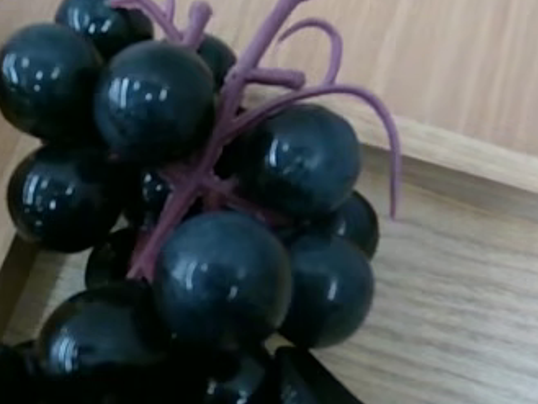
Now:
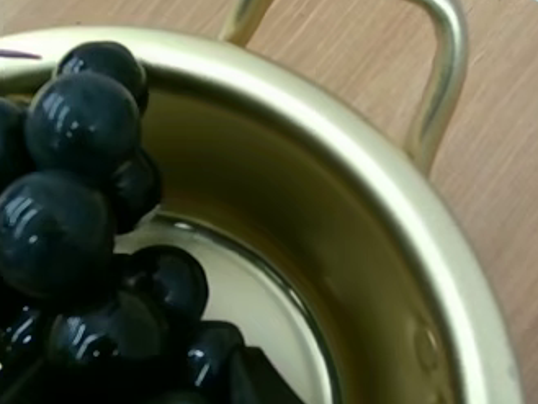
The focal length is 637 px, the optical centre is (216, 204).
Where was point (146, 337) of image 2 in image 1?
on the gripper
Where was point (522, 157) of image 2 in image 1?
out of view
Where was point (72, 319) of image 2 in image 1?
on the gripper
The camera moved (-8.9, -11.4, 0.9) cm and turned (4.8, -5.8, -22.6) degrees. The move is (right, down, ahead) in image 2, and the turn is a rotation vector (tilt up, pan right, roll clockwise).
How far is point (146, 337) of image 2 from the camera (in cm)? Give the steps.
Match in image 1: it moves with the camera, so can't triangulate
Depth ≈ 10.5 cm
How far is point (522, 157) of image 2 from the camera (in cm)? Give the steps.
Match in image 1: out of view, so can't triangulate
Depth ≈ 20.5 cm
